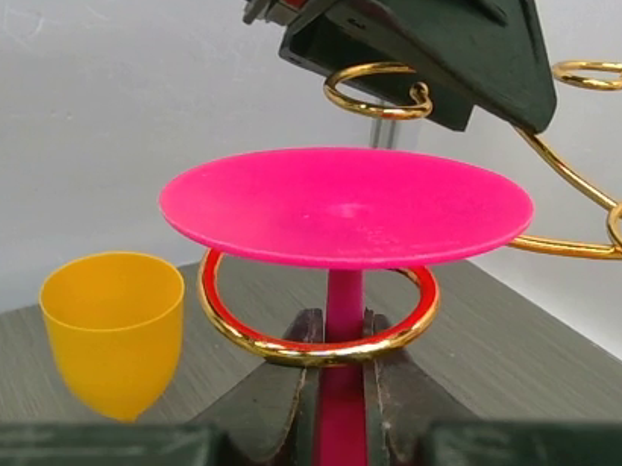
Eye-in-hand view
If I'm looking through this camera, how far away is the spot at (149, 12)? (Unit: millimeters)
612mm
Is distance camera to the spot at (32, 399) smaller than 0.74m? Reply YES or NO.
YES
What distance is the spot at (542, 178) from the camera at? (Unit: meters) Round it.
0.68m
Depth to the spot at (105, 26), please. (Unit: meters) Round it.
0.60m
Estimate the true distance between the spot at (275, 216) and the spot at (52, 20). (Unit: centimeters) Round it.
54cm
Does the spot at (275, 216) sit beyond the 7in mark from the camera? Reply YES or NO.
NO
